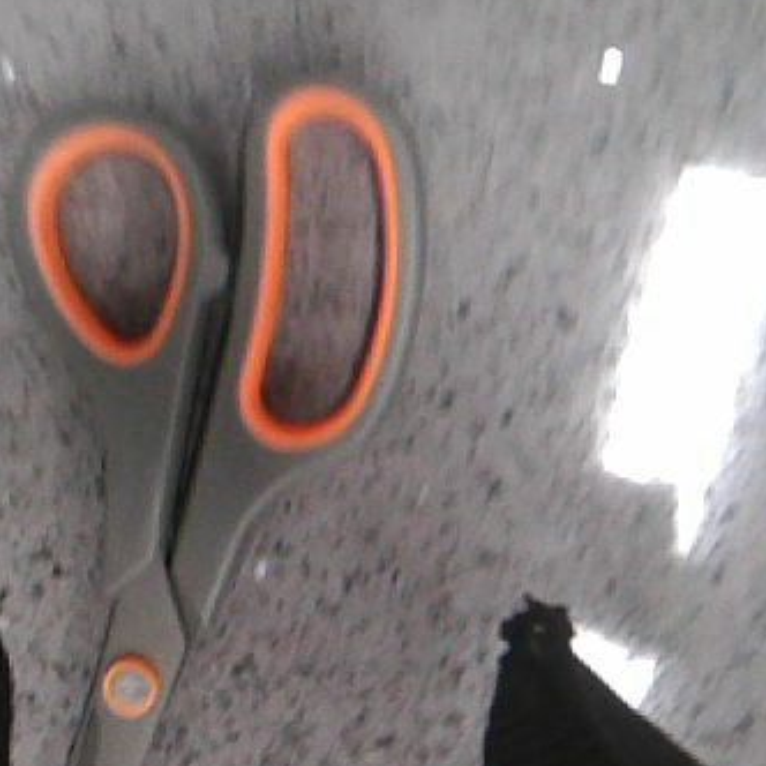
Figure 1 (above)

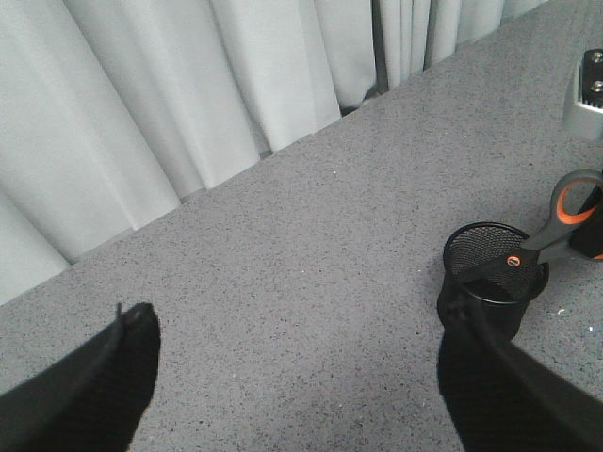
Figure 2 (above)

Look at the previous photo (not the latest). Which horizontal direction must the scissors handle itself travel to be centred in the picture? right
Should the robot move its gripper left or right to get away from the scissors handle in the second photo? left
